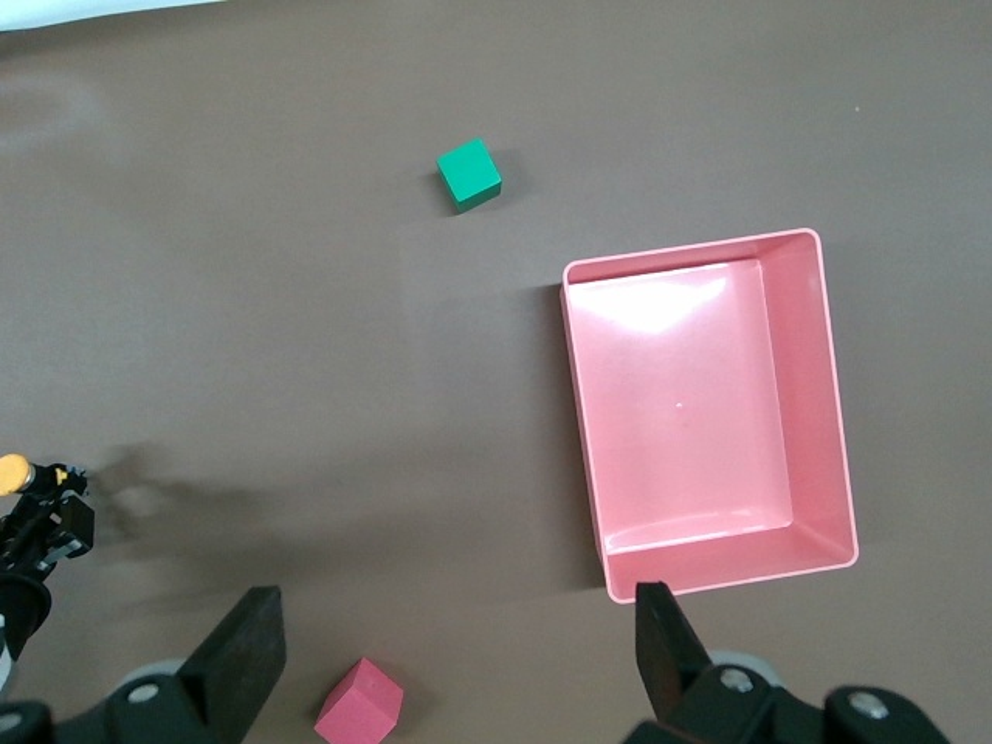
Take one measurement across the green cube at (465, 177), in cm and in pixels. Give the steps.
Real size ≈ 5.2 cm
Edge pixels: (446, 187), (493, 163)
Size in the image = √((493 − 446)² + (187 − 163)²) = 53 px
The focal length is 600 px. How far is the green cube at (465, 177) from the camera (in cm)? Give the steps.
Depth = focal length × real size / size in the image = 600 × 5.2 / 53 = 58.9 cm
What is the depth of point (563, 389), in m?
0.649
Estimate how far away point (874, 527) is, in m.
0.662
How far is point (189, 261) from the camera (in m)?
0.634
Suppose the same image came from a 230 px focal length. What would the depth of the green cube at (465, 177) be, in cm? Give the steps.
Depth = focal length × real size / size in the image = 230 × 5.2 / 53 = 22.6 cm
